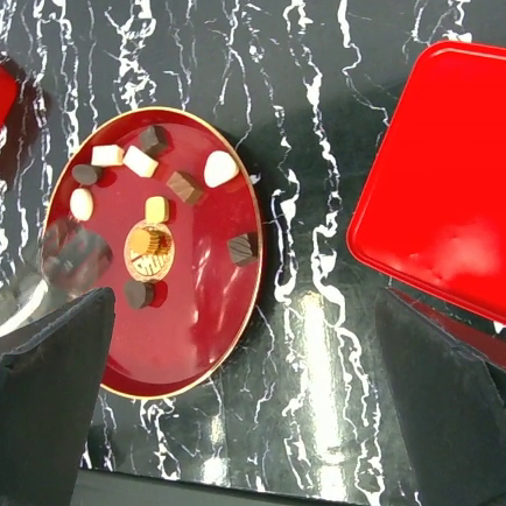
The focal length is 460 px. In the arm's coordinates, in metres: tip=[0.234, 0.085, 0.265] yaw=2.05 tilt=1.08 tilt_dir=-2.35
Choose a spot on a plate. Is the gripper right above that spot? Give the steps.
Plate: at (168, 344)
Going straight down, the gripper lands at: (405, 296)
Offset right in the image ~ -0.240 m
Offset up in the image ~ -0.047 m
Image right, in the arm's axes = (cos(yaw), sin(yaw)) = (cos(2.05), sin(2.05)) = (-0.461, 0.887)
Image up, in the arm's axes = (-sin(yaw), cos(yaw)) = (-0.887, -0.461)
Move = offset right * image right + offset up * image up = -0.240 * (-0.461, 0.887) + (-0.047) * (-0.887, -0.461) = (0.152, -0.191) m
Target = tip + move = (0.234, 0.085) + (0.152, -0.191) = (0.386, -0.106) m
Distance to move = sqrt(0.152**2 + (-0.191)**2) = 0.244 m
Lined up (within 0.02 m)? 0.244 >= 0.02, so no
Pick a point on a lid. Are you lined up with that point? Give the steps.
Lid: at (484, 210)
Going straight down, the gripper lands at: (405, 296)
Offset right in the image ~ 0.061 m
Offset up in the image ~ 0.064 m
Image right, in the arm's axes = (cos(yaw), sin(yaw)) = (cos(2.05), sin(2.05)) = (-0.461, 0.887)
Image up, in the arm's axes = (-sin(yaw), cos(yaw)) = (-0.887, -0.461)
Move = offset right * image right + offset up * image up = 0.061 * (-0.461, 0.887) + 0.064 * (-0.887, -0.461) = (-0.085, 0.025) m
Target = tip + move = (0.234, 0.085) + (-0.085, 0.025) = (0.149, 0.110) m
Distance to move = sqrt((-0.085)**2 + 0.025**2) = 0.089 m
Lined up (within 0.02 m)? 0.089 >= 0.02, so no
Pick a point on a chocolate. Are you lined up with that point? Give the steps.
Chocolate: at (244, 248)
Going straight down, the gripper lands at: (405, 296)
Offset right in the image ~ -0.137 m
Offset up in the image ~ 0.045 m
Image right, in the arm's axes = (cos(yaw), sin(yaw)) = (cos(2.05), sin(2.05)) = (-0.461, 0.887)
Image up, in the arm's axes = (-sin(yaw), cos(yaw)) = (-0.887, -0.461)
Move = offset right * image right + offset up * image up = -0.137 * (-0.461, 0.887) + 0.045 * (-0.887, -0.461) = (0.023, -0.142) m
Target = tip + move = (0.234, 0.085) + (0.023, -0.142) = (0.257, -0.057) m
Distance to move = sqrt(0.023**2 + (-0.142)**2) = 0.144 m
Lined up (within 0.02 m)? 0.144 >= 0.02, so no
